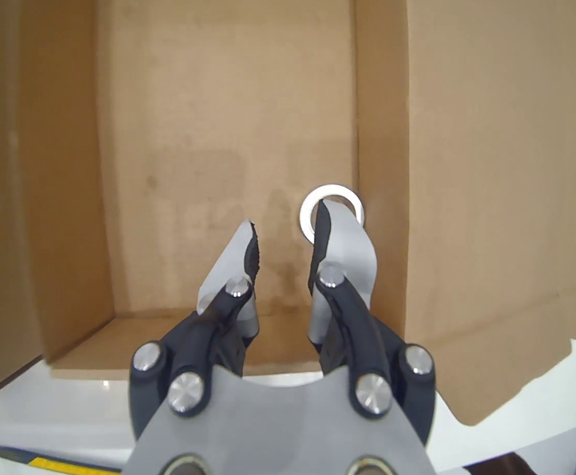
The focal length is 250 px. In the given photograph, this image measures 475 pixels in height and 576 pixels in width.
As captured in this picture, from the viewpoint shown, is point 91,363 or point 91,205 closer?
point 91,363

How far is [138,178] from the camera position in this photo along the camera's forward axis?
184mm

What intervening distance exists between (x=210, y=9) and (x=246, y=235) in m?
0.185

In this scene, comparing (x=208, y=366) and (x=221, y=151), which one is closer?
(x=208, y=366)

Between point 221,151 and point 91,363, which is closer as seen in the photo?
point 91,363

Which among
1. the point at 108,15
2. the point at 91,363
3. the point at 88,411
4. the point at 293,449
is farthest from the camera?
the point at 88,411

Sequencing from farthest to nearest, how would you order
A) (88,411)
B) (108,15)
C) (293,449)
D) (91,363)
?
(88,411) > (108,15) > (91,363) > (293,449)

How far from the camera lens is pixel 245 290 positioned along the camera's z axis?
0.087 metres

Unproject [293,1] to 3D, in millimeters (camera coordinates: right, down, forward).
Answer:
(4, -182, 175)

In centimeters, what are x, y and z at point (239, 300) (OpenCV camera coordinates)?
(-1.6, 2.2, 8.6)

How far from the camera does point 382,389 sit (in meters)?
0.058

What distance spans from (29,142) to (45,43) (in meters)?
0.064

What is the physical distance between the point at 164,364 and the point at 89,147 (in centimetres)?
17.8

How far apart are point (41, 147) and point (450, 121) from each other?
9.45 inches

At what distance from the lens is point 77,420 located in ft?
0.680

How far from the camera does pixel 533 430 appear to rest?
0.825 feet

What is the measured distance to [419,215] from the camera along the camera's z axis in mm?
137

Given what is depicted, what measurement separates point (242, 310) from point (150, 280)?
143 millimetres

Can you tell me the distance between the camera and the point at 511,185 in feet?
0.549

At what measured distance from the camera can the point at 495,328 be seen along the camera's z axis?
17.2 cm

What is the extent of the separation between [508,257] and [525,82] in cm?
12.9

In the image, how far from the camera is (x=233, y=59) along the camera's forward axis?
178 mm

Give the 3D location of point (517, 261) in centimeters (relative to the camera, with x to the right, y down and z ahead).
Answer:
(17.1, 1.8, 17.9)
